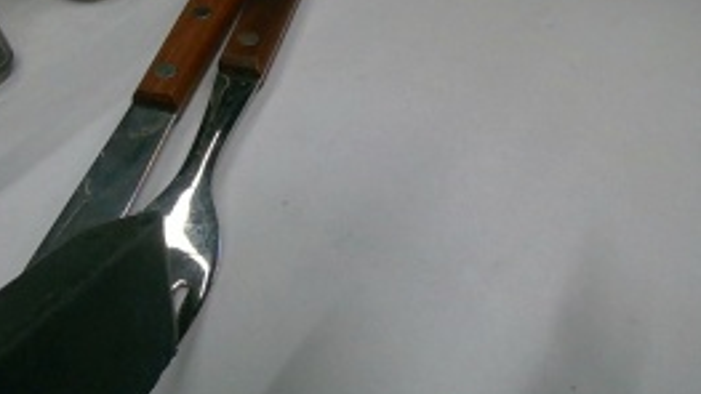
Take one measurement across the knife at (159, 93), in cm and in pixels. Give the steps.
Real size ≈ 1.4 cm
Opposite edges: (141, 82), (184, 108)
Size in the image = sqrt((184 - 141)^2 + (108 - 82)^2) = 50 px
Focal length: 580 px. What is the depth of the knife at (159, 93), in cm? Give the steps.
Distance from the camera = focal length * real size / size in the image = 580 * 1.4 / 50 = 16.2 cm
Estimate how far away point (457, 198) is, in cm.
15.6
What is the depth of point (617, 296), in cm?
14.3
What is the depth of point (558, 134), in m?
0.17
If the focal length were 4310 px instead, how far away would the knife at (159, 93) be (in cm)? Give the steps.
Distance from the camera = focal length * real size / size in the image = 4310 * 1.4 / 50 = 120.7 cm
